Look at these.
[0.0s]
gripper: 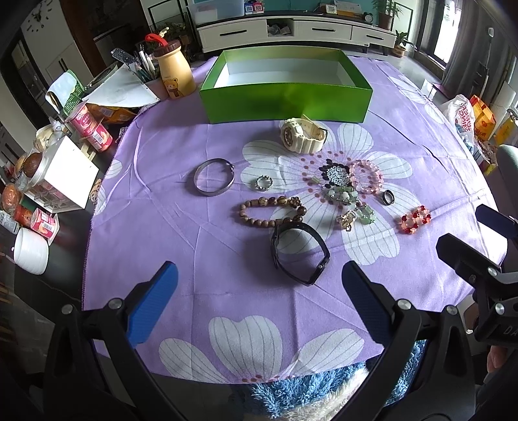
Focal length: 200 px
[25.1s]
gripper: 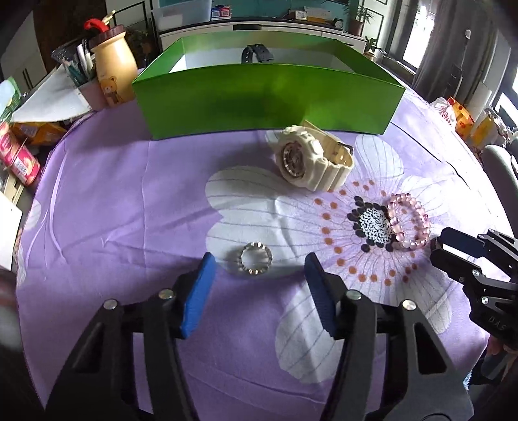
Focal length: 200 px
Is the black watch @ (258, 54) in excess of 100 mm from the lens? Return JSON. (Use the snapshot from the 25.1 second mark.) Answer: {"value": true}
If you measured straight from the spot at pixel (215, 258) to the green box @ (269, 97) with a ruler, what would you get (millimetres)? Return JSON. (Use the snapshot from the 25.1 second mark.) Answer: {"value_mm": 143}
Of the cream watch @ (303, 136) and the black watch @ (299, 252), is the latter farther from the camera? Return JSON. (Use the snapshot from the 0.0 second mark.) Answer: {"value": false}
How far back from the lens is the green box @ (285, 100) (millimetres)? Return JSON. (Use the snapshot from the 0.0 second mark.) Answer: {"value_mm": 278}
